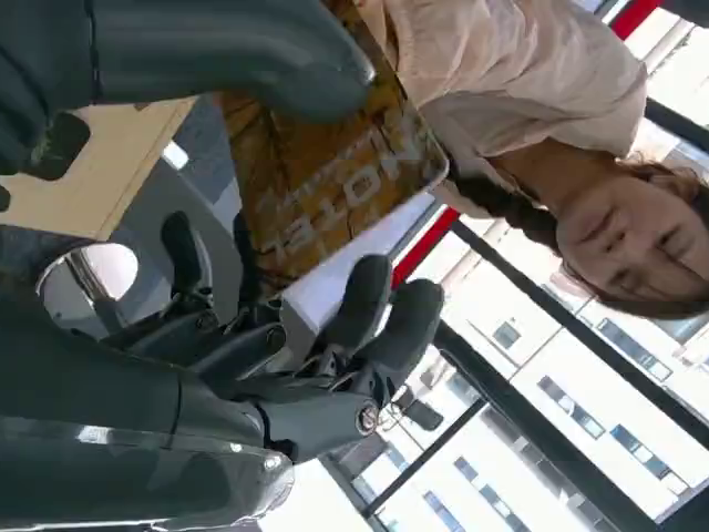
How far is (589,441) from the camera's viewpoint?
2852 mm

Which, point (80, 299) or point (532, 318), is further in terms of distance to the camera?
point (532, 318)

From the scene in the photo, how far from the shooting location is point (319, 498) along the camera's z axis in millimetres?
3316

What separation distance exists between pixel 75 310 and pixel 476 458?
2.561 metres

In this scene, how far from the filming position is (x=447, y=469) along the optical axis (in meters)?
3.177

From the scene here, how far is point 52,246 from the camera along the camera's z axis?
1.363 m

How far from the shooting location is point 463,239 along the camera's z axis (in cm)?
344.9

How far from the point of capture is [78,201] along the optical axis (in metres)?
0.536

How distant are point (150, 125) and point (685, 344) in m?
3.174

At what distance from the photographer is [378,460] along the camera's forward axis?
341.7 cm

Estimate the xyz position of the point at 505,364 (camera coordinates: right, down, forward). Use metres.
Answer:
(0.981, 0.641, 3.173)

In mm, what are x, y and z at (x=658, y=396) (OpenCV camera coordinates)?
(1622, 698, 2625)

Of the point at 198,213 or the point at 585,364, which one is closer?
the point at 198,213

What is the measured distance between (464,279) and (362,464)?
1.521 m

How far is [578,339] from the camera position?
9.680 ft

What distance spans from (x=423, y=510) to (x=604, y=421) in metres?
1.274

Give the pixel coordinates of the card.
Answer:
[329, 167]

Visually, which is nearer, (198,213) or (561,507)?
(198,213)
